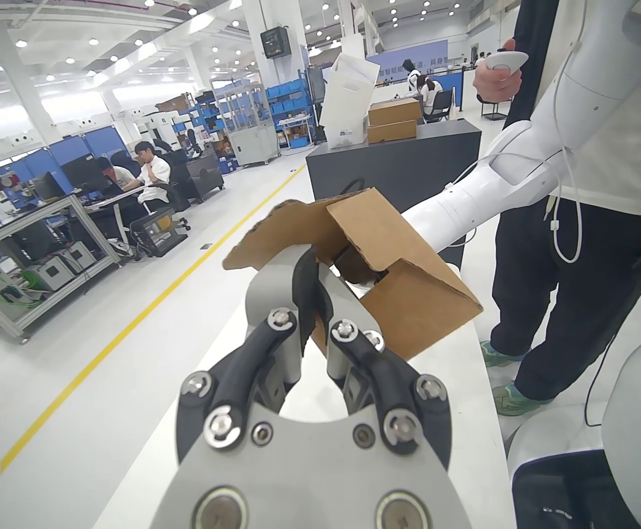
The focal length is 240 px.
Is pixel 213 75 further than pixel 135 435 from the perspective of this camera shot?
Yes

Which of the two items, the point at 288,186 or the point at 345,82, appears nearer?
the point at 345,82

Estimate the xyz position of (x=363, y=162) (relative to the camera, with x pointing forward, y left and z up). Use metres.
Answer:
(1.069, -0.230, 0.474)

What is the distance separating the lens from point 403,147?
0.99 metres

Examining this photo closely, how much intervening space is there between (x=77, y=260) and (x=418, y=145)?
3.19 meters

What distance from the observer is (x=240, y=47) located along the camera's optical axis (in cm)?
571.7

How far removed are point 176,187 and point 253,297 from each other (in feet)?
14.76

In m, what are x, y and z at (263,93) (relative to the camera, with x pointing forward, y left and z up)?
(5.198, 1.098, 3.881)

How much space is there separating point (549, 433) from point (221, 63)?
8370 millimetres

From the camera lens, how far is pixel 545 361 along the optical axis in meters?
0.73

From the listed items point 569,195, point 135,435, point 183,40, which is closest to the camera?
point 569,195

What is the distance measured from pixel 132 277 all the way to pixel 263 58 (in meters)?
5.73

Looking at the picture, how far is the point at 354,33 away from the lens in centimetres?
517.3

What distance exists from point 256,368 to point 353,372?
1.27 inches

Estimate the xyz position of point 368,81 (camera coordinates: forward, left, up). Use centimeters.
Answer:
(104.4, -25.2, 83.8)

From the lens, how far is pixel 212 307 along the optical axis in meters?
1.79

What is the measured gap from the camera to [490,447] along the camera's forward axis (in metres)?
0.32

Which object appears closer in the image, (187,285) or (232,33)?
(187,285)

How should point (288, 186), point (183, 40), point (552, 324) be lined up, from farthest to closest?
point (183, 40) → point (288, 186) → point (552, 324)

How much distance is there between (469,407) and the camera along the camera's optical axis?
36.9 cm

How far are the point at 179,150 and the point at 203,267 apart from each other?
9.017 feet

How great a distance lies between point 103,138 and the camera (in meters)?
4.67

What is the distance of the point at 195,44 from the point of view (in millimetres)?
5536
